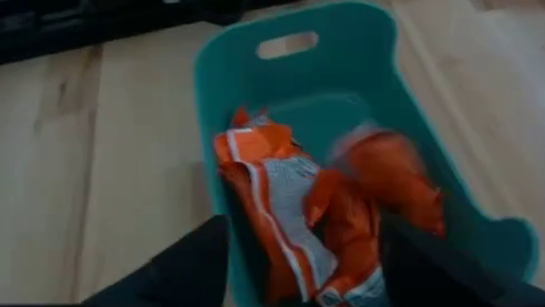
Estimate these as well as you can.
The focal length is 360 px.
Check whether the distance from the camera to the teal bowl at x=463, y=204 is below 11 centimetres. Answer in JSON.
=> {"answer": false}
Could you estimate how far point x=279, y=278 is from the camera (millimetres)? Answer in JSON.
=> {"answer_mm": 136}
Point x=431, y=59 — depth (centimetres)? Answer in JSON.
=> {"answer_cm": 24.9}
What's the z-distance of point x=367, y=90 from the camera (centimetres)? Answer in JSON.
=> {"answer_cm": 22.3}
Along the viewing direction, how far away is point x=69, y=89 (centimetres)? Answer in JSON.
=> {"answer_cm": 27.3}
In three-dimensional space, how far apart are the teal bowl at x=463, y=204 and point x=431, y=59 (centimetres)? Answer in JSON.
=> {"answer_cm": 13.1}
